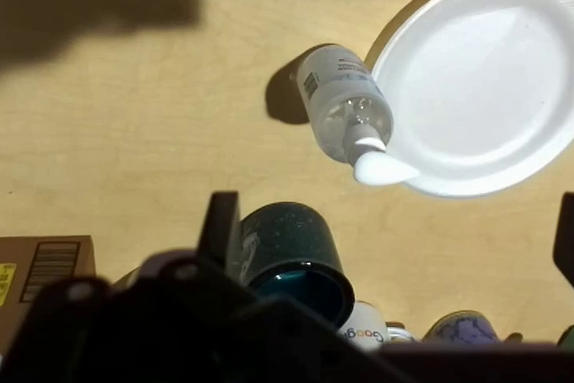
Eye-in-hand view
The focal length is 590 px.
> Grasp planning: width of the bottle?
5.5cm
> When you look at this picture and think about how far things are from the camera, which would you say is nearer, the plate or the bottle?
the bottle
